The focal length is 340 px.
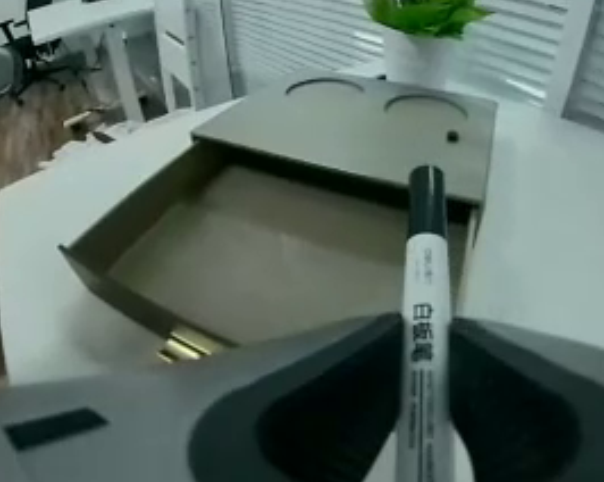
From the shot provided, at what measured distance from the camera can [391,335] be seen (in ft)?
0.36

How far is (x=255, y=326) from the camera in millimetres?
215

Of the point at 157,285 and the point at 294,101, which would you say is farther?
the point at 294,101

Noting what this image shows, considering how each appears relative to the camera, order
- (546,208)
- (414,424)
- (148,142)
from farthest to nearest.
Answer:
(148,142) → (546,208) → (414,424)

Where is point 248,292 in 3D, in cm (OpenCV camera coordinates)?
(-3.4, 3.2, 23.3)

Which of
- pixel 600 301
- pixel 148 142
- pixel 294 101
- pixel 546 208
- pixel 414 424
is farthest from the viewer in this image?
pixel 148 142

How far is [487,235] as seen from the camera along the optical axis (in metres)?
0.24

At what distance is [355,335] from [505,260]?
0.17m

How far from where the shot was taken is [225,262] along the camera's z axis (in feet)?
0.83

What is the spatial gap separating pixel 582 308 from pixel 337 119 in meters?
0.25

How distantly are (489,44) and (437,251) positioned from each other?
0.46 m

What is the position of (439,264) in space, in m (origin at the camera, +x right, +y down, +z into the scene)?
(0.049, 0.010, 0.121)

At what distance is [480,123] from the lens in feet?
0.86

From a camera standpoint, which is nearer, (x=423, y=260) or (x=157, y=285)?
(x=423, y=260)

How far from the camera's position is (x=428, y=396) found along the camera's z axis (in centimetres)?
10.9

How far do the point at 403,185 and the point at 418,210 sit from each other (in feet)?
0.30

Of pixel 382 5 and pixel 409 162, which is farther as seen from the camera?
pixel 382 5

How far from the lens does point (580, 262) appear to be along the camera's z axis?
20.2cm

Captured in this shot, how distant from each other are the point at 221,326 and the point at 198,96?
2.601 ft

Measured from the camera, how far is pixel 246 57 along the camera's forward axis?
1065mm

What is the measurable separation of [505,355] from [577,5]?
1.489 ft

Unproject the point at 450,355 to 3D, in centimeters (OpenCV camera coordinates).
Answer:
(4.6, 4.0, 10.8)

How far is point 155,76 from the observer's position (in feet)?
7.16
